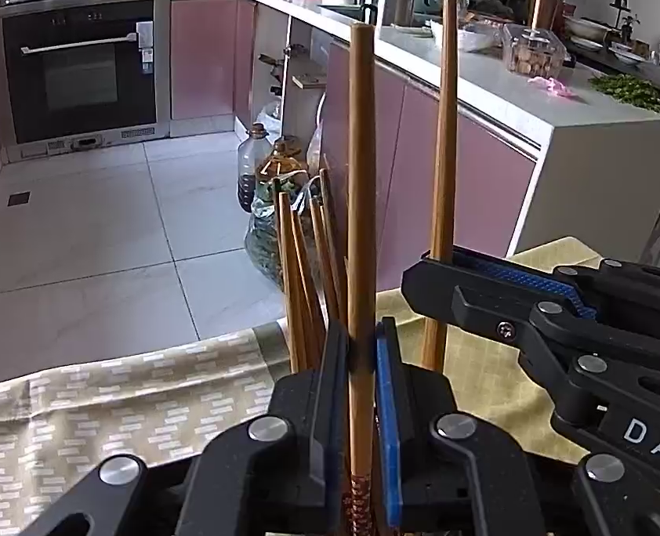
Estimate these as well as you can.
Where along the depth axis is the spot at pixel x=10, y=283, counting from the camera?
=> 55.5 in
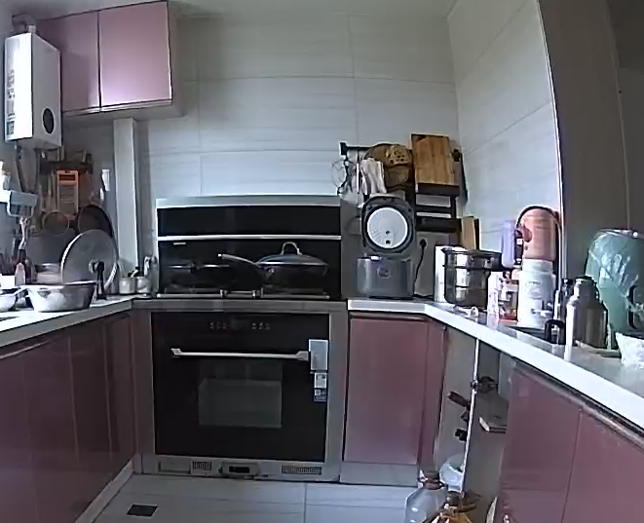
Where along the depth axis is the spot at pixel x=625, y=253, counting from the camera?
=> 62.7 in
